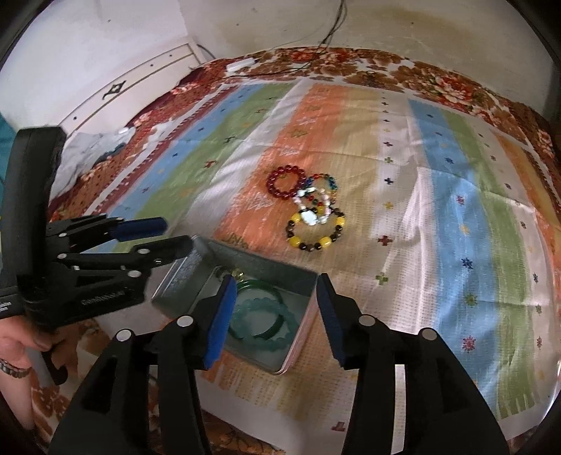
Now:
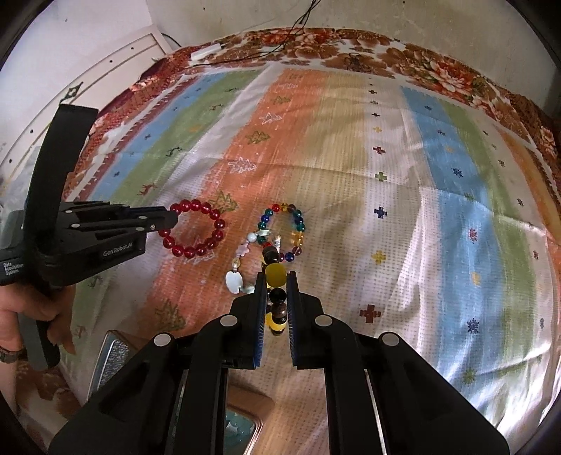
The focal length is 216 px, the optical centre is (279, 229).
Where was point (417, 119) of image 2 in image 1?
[419, 124]
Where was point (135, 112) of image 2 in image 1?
[181, 111]
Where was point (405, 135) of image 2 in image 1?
[408, 135]
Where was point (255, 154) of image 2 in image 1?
[297, 144]
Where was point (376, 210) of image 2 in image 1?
[385, 179]
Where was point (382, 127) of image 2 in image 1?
[391, 129]
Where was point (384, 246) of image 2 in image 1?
[391, 200]
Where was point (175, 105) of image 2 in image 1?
[222, 107]
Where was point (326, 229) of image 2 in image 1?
[352, 189]
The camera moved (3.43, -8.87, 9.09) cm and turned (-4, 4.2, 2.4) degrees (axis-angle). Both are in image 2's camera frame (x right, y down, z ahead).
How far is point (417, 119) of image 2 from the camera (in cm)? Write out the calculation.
In image 1: (419, 124)
Lens distortion: too large to triangulate
Depth by eye: about 32.6 cm
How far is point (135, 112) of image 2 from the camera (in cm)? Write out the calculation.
In image 1: (181, 111)
Lens distortion: too large to triangulate
Depth by eye: about 49.1 cm
